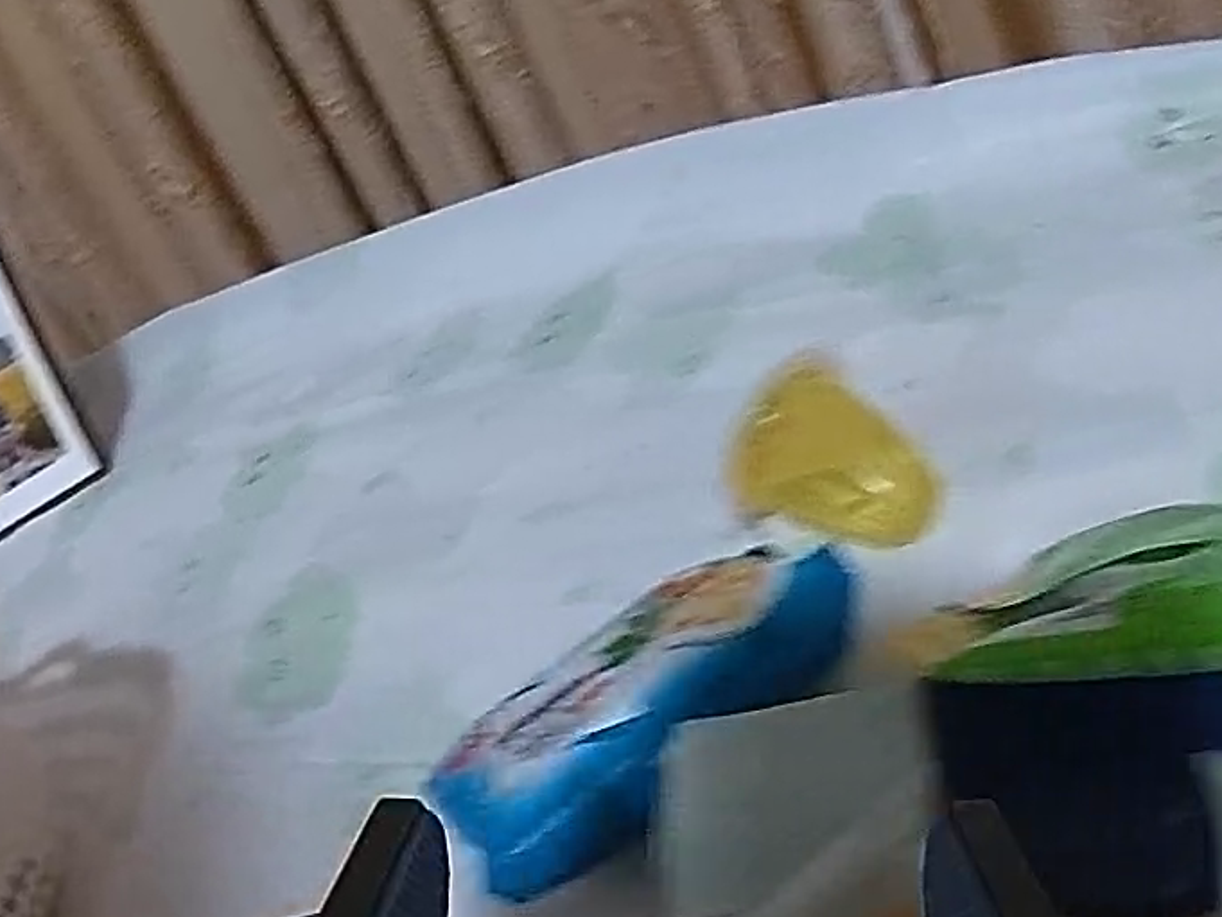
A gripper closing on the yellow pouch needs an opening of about 34 millimetres.
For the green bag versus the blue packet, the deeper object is the blue packet.
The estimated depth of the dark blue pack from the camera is 164 millimetres.
